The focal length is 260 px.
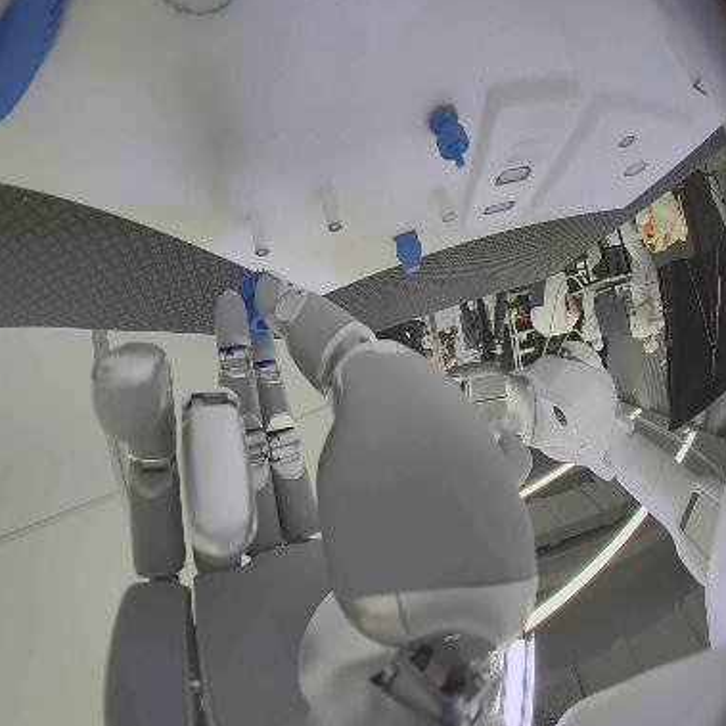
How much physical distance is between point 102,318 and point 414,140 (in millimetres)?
224

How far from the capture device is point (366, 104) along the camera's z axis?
0.09 meters

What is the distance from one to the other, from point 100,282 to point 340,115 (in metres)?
0.16

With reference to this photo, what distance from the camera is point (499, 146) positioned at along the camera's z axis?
11.5cm

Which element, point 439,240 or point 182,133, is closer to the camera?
point 182,133

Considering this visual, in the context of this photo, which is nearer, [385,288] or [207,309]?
[207,309]

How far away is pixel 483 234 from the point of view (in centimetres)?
24.3

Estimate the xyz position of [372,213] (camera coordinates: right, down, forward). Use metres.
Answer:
(0.008, -0.080, 0.165)

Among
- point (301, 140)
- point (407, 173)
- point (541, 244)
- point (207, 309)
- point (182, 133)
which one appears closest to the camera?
point (182, 133)

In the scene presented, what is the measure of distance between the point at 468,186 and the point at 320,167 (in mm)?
99

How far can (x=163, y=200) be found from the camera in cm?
8.6

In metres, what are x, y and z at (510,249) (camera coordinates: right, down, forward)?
(0.197, -0.121, 0.307)

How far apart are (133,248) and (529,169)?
0.785 feet

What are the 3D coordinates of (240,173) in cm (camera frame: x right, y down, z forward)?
(-5.2, -7.0, 9.6)

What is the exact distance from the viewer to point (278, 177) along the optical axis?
0.355 ft

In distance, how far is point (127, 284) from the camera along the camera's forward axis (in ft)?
0.39

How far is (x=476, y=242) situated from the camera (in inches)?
10.37

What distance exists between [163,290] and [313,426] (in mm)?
973

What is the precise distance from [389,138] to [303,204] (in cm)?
5.5

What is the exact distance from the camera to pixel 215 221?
0.380 feet

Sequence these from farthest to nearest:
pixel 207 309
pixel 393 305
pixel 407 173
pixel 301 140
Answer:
pixel 393 305
pixel 207 309
pixel 407 173
pixel 301 140

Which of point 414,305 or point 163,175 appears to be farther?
point 414,305

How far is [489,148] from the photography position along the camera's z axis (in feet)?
0.38
